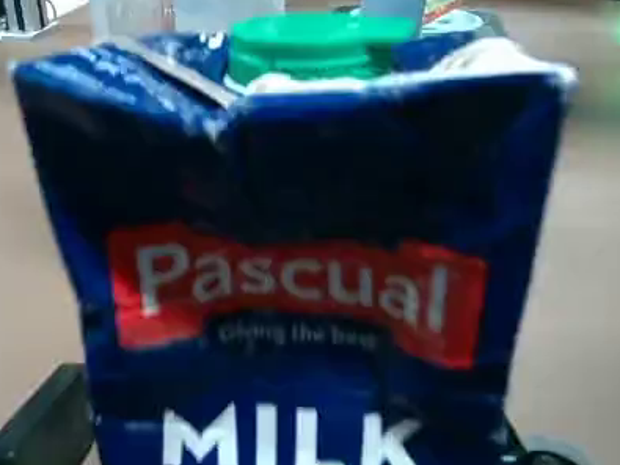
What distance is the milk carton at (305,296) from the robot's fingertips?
8.2 centimetres.
